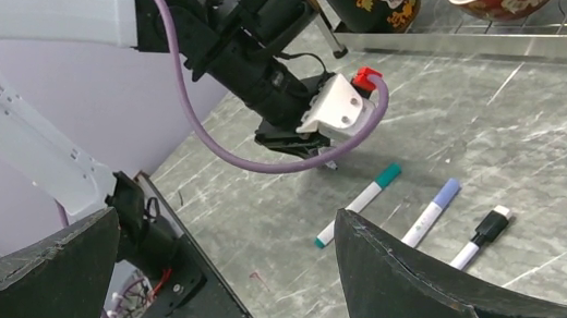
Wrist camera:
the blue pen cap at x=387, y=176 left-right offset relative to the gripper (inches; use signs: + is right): 6.4
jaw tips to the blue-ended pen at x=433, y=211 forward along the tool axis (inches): 5.6
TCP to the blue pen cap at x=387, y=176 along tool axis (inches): 8.1
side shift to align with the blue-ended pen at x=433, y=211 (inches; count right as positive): 7.2
